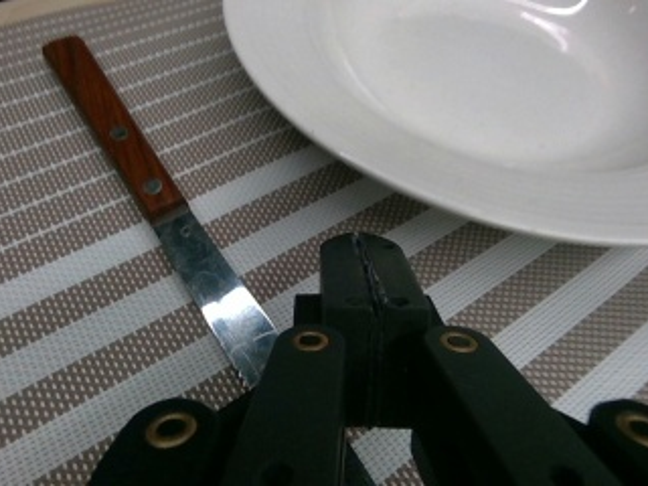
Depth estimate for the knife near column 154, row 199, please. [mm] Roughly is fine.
About 137 millimetres.
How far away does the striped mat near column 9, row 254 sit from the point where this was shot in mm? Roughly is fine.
About 132 millimetres.
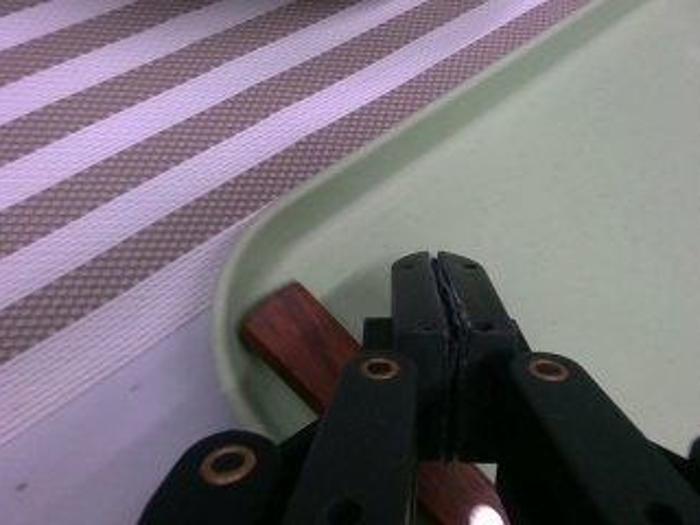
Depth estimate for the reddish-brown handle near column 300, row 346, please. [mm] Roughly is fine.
About 103 millimetres.
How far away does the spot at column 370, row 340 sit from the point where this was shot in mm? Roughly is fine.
About 84 millimetres.
